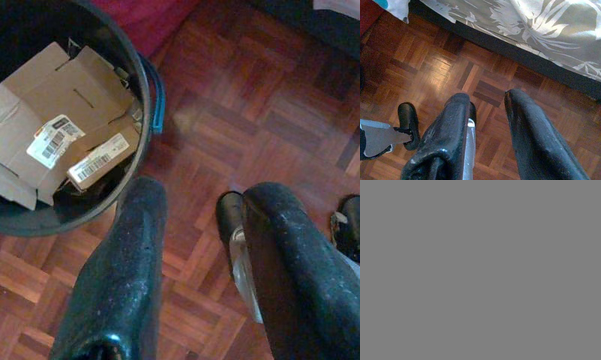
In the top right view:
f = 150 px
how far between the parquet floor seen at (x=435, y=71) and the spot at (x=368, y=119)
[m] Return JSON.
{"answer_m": 0.361}

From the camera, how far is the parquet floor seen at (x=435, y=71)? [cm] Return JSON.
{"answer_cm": 66.7}

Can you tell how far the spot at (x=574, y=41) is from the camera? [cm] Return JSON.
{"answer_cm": 26.8}

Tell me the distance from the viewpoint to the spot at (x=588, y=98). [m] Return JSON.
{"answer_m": 0.688}

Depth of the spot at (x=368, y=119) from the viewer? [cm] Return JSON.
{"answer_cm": 66.2}

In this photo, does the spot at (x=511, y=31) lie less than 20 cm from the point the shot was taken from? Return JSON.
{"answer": false}

